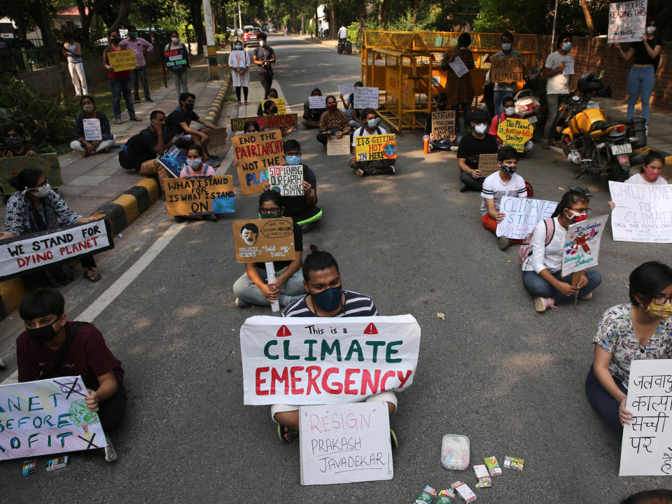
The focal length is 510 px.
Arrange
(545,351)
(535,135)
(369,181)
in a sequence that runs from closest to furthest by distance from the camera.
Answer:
(545,351) < (369,181) < (535,135)

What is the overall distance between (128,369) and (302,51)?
4014cm

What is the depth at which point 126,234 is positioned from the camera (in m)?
7.00

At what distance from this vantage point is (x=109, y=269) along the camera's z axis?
5.90 metres

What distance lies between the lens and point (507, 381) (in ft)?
12.3

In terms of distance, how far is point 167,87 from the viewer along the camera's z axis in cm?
1936

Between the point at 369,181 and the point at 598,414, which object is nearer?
the point at 598,414

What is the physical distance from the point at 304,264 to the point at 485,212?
13.5 ft

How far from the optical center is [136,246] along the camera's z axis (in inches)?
258

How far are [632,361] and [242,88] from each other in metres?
15.8

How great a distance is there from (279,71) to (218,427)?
24146 mm

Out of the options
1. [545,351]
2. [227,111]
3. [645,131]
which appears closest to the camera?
[545,351]

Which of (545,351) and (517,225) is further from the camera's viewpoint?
(517,225)

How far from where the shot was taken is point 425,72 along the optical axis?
12312mm

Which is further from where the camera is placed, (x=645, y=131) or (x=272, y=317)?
(x=645, y=131)

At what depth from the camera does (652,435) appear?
2934mm

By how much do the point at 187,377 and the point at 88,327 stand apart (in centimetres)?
89

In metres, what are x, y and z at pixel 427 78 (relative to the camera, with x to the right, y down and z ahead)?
(2.12, -4.03, 11.93)

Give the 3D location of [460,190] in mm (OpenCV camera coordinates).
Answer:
(1954, -958, 8047)

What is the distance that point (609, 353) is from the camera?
315cm

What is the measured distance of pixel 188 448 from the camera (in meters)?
3.23

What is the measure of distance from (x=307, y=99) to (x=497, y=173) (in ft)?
37.4

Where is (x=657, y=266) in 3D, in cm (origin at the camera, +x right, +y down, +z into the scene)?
(182, 8, 292)
